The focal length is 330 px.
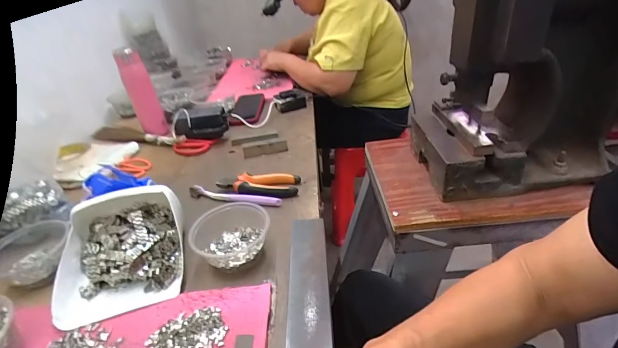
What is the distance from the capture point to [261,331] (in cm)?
36.4

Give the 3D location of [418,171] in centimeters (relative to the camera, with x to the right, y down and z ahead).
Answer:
(21.8, -0.5, 66.6)

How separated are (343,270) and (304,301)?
623mm

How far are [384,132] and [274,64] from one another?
18.10 inches

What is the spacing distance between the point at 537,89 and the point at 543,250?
335mm

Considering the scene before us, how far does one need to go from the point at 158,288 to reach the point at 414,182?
46.3 cm

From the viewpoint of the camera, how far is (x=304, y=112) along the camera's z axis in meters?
0.886

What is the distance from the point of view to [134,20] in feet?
3.880

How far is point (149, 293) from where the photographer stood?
422 mm

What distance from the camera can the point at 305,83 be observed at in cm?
103.8

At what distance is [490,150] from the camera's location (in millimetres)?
538

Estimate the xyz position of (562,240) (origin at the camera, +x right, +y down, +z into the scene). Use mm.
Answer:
(235, 61, 310)

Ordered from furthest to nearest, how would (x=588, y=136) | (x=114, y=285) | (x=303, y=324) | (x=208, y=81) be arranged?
1. (x=208, y=81)
2. (x=588, y=136)
3. (x=114, y=285)
4. (x=303, y=324)

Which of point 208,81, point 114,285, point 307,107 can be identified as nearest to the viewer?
point 114,285

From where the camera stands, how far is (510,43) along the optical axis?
0.470 metres

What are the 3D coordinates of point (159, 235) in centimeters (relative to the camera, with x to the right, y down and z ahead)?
(-20.6, 8.4, 46.0)

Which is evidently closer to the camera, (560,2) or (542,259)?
(542,259)

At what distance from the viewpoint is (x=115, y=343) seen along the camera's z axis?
366 mm

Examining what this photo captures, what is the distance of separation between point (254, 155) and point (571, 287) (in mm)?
561

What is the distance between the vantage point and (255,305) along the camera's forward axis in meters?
0.393

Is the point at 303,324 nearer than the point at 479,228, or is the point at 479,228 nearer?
the point at 303,324

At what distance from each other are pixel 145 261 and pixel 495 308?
0.408 metres

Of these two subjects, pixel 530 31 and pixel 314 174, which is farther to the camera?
pixel 314 174
